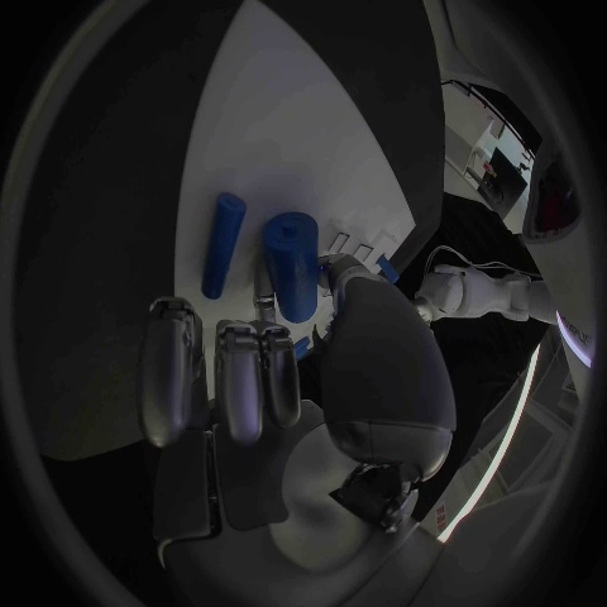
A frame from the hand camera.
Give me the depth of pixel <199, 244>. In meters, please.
Around 0.080 m
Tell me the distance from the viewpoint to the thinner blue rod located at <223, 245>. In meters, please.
Around 0.079 m
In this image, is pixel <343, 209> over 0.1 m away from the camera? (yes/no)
Yes
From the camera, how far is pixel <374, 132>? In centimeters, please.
Around 9.2 cm
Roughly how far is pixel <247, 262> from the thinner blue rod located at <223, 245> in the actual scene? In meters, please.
Around 0.032 m
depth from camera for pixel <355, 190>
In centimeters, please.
Around 12.5 cm
